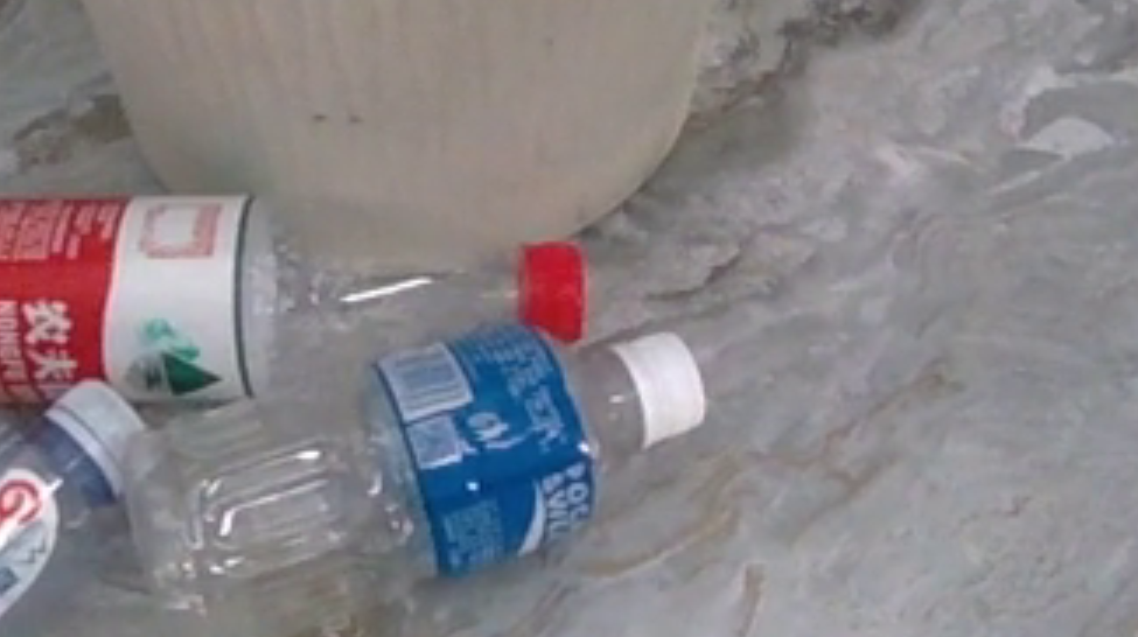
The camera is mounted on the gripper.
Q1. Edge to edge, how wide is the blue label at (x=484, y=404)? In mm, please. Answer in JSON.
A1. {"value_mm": 47}

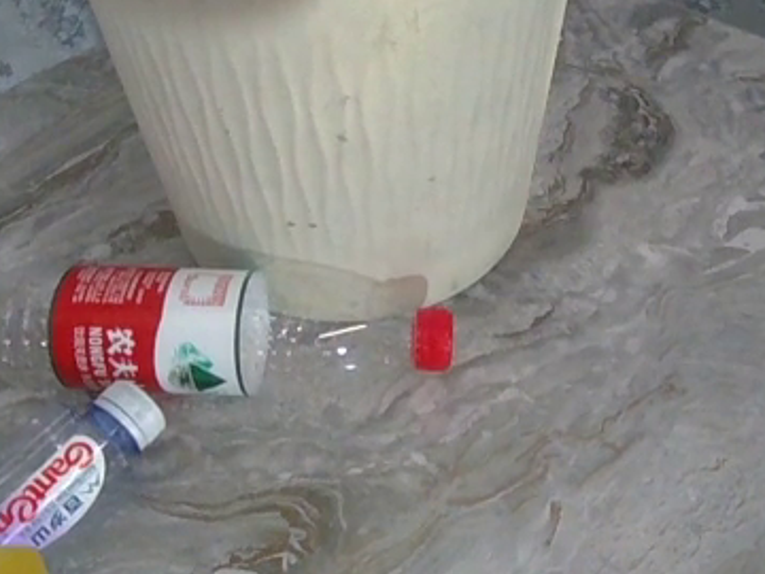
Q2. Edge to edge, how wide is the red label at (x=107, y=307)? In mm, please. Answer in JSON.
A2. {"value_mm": 48}

